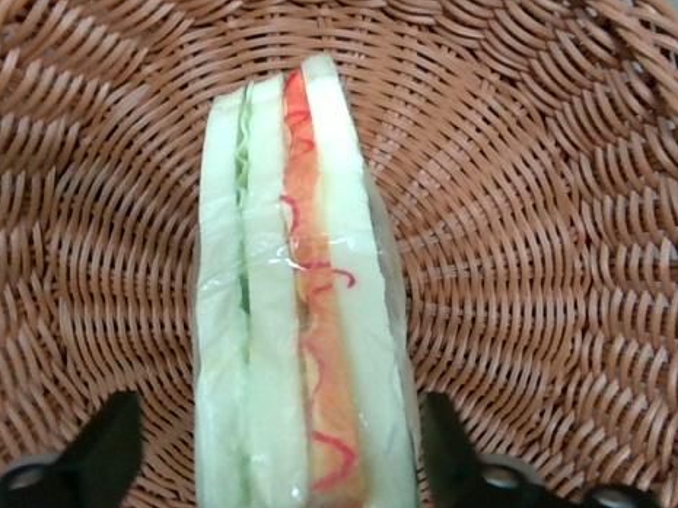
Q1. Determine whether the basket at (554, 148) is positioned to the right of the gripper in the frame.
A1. Yes

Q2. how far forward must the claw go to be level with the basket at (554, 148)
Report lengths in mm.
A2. 61 mm

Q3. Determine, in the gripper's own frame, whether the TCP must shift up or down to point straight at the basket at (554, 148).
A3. Up

